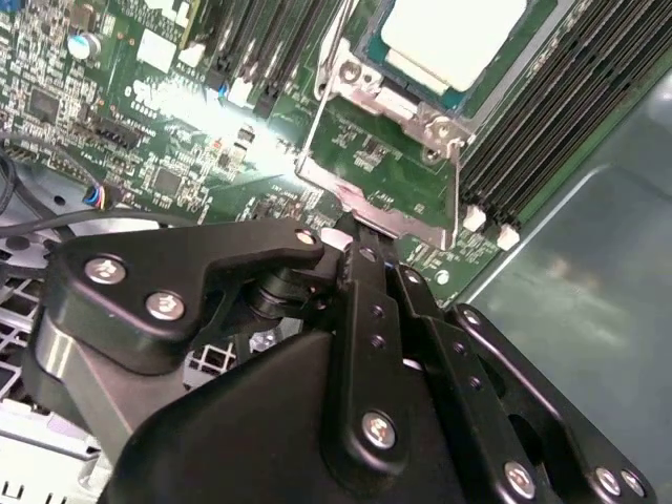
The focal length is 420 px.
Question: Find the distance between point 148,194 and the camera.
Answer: Relative to the camera, point 148,194 sits at a depth of 8.0 inches.

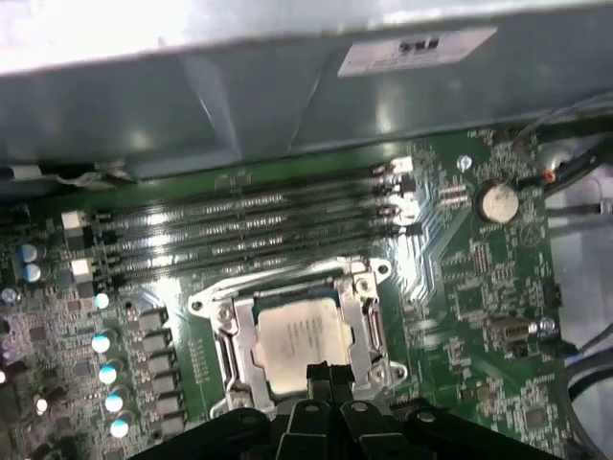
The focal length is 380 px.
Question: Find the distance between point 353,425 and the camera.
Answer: Relative to the camera, point 353,425 sits at a depth of 4.1 inches.

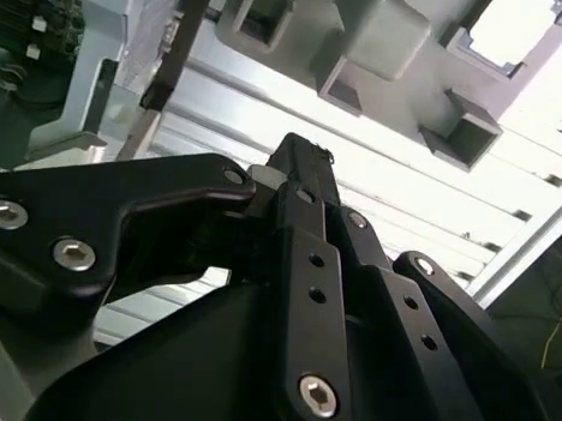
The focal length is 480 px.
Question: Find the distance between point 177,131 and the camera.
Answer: Relative to the camera, point 177,131 sits at a depth of 14.8 inches.

